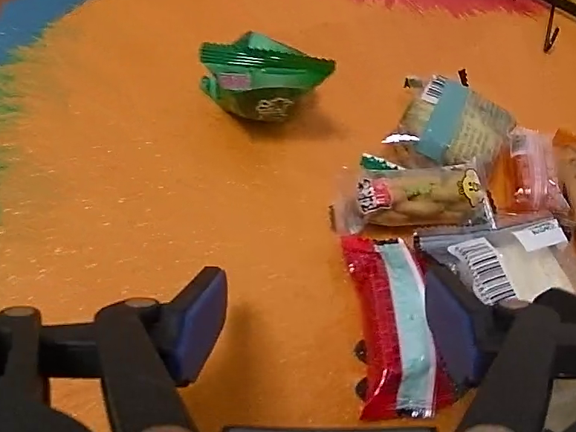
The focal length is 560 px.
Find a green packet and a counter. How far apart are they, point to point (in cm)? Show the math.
Green packet: pixel (264, 85), depth: about 22.1 cm
Counter: pixel (96, 171), depth: about 21.0 cm
Offset in the image plane: about 7.6 cm
Depth offset = 22.1 - 21.0 = 1.1 cm
Distance = sqrt(offset in the image plane^2 + depth offset^2) = sqrt(7.6^2 + 1.1^2) = 7.7 cm
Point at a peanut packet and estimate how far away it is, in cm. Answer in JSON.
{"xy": [420, 197], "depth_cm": 21.7}
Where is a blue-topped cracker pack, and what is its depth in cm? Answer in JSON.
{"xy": [457, 123], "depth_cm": 24.9}
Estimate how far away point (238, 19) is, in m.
0.30
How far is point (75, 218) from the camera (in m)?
0.19
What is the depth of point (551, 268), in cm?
20.0
